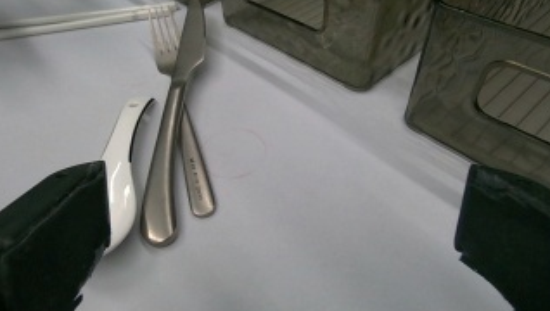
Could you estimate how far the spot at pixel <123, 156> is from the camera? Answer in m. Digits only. 0.202
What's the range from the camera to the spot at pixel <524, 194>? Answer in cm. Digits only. 7.5
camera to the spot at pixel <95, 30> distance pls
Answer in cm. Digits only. 32.7
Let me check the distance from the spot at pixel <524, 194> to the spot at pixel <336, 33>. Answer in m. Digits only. 0.179
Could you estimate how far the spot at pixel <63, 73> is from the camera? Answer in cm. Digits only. 28.3
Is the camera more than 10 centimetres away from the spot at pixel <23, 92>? Yes
